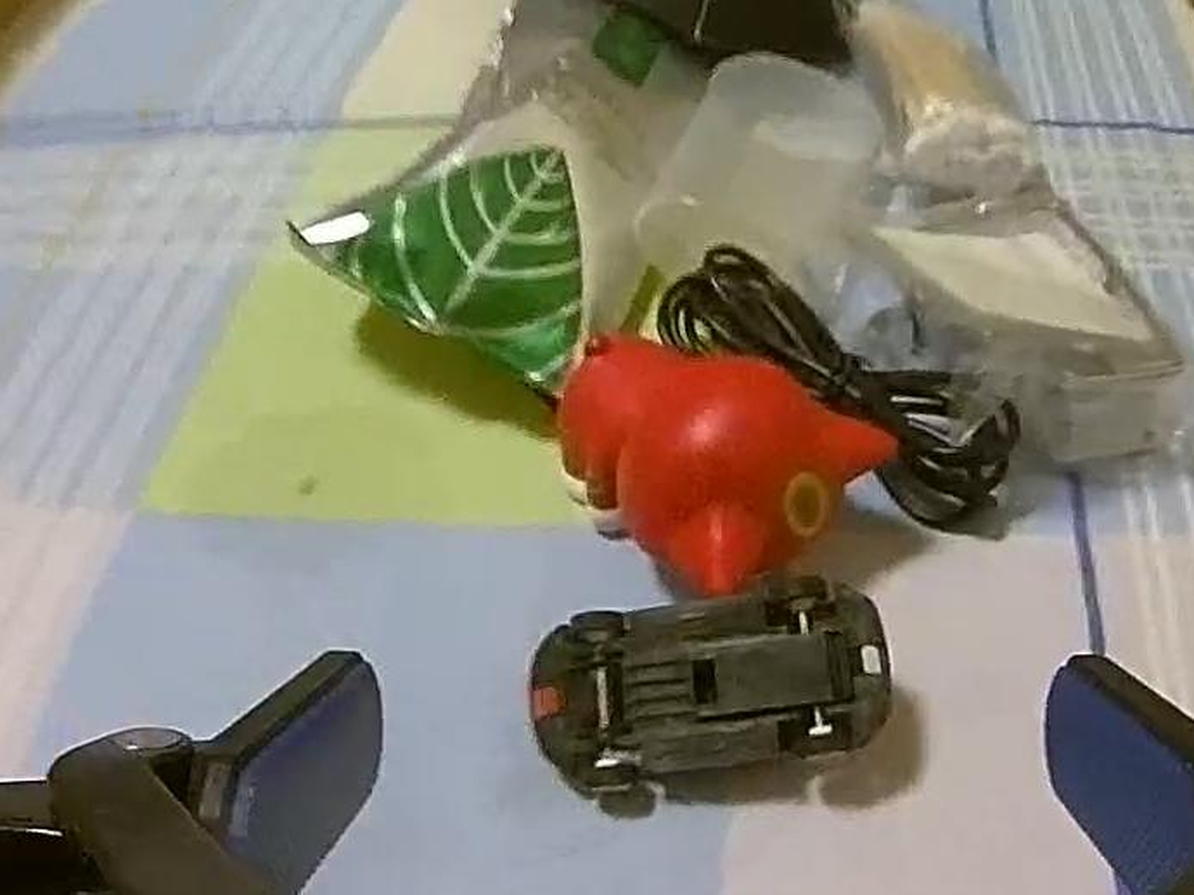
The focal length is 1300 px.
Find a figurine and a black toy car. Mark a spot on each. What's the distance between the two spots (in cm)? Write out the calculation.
Figurine: pixel (722, 468), depth ≈ 25.1 cm
Black toy car: pixel (770, 670), depth ≈ 23.1 cm
Gap across the image ≈ 3.6 cm
Depth gap = 25.1 - 23.1 = 2.0 cm
Distance = √(gap across the image² + depth gap²) = √(3.6² + 2.0²) = 4.1 cm
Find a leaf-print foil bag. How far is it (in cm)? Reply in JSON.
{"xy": [502, 241], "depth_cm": 31.9}
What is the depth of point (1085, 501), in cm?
29.2
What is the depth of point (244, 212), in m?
0.39
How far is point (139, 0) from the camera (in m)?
0.50
